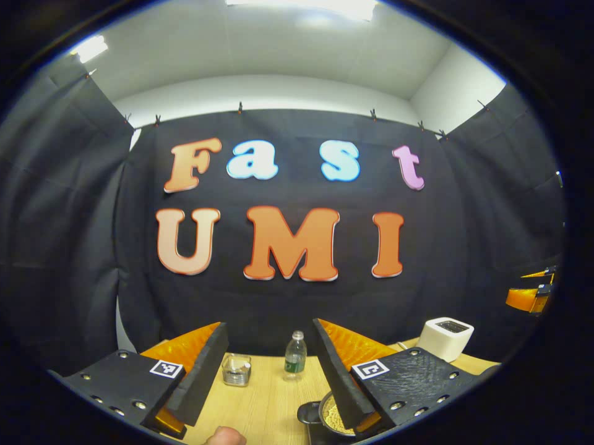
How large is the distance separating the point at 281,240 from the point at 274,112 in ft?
2.000

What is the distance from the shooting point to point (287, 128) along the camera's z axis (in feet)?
2.315

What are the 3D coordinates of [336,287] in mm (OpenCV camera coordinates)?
(142, 250, 629)

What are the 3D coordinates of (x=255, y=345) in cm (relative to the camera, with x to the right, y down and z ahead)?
(-13.5, 53.3, 59.6)

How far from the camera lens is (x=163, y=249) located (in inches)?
24.44

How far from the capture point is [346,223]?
65.3cm

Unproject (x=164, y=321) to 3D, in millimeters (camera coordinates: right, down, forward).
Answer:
(-549, 490, 596)

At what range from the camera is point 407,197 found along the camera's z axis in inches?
26.55

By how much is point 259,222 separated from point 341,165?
1.263ft

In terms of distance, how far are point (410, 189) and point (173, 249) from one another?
37.65 inches

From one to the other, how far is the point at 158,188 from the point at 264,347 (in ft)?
2.790

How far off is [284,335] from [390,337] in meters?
0.449

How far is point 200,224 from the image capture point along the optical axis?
64.0 cm

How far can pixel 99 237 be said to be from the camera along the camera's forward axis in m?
0.515

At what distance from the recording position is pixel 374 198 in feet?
2.169

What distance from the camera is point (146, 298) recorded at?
24.57 inches

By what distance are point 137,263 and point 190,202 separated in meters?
0.410

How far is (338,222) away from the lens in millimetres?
655
